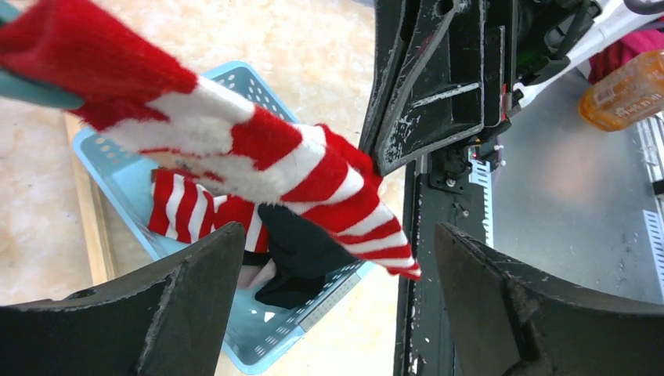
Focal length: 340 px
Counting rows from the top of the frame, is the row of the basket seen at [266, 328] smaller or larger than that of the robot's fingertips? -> larger
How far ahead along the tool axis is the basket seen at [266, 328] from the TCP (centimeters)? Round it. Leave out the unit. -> 5
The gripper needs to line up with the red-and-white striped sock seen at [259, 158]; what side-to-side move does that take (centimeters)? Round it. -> 2 to the left
